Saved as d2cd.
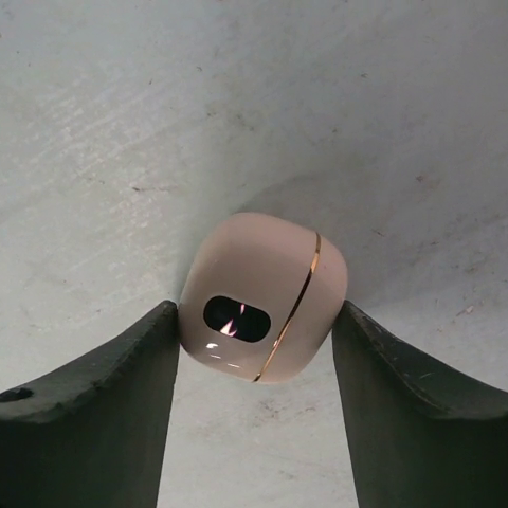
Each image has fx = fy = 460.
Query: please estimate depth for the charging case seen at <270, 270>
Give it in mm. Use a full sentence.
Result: From where the picture was taken, the charging case seen at <270, 270> is about 124mm away.
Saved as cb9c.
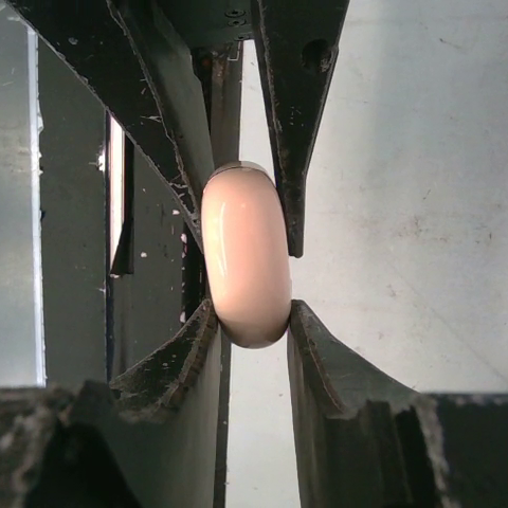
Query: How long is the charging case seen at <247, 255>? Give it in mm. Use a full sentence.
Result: The longest measurement of the charging case seen at <247, 255> is around 52mm.
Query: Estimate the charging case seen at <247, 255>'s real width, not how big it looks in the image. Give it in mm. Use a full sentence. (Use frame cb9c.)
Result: The width of the charging case seen at <247, 255> is 22mm.
